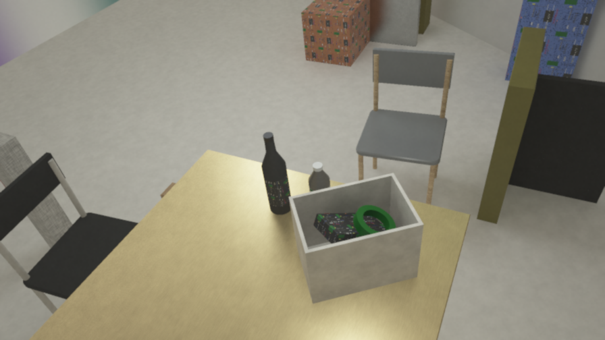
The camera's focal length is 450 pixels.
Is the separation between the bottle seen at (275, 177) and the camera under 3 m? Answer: Yes
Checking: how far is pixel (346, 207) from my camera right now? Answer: 1.29 m
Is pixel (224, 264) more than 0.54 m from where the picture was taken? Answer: Yes
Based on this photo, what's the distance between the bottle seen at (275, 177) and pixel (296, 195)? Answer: 0.17 m
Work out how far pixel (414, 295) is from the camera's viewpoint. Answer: 1.21 m
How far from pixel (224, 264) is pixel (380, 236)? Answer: 0.51 m
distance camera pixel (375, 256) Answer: 1.14 m
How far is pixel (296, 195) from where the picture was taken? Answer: 1.22 m
